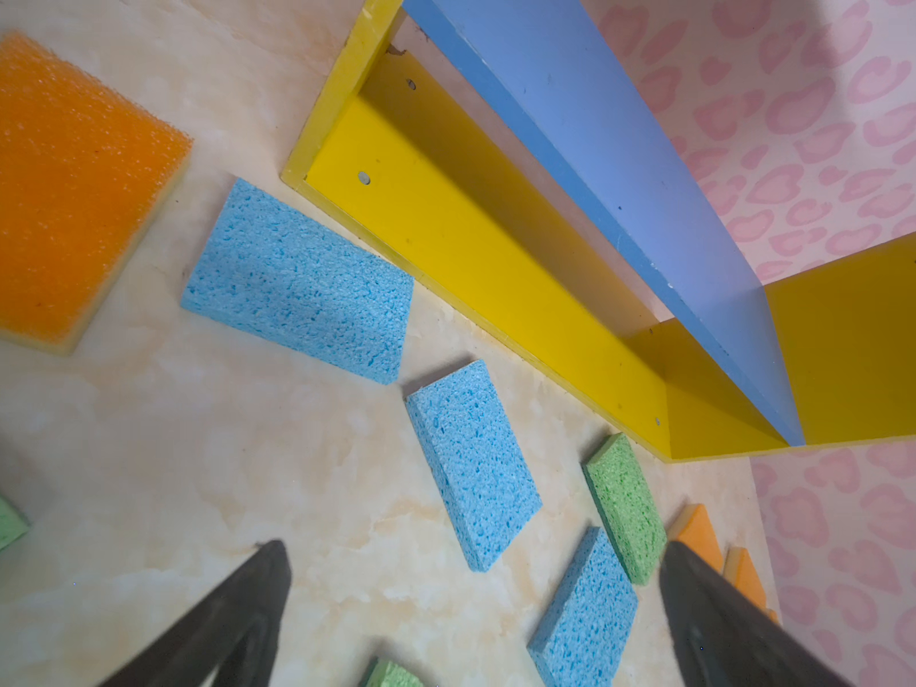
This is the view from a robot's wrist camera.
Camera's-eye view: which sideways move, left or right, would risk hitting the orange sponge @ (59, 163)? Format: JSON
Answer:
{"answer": "left"}
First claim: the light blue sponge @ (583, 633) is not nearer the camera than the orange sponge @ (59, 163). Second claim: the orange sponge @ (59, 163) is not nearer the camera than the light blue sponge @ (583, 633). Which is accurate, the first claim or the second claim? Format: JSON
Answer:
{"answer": "the first claim"}
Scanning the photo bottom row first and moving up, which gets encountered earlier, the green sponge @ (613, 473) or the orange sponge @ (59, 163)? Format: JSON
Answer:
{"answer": "the green sponge"}
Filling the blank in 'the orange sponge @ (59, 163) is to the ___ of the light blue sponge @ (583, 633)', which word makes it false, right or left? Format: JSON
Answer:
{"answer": "right"}
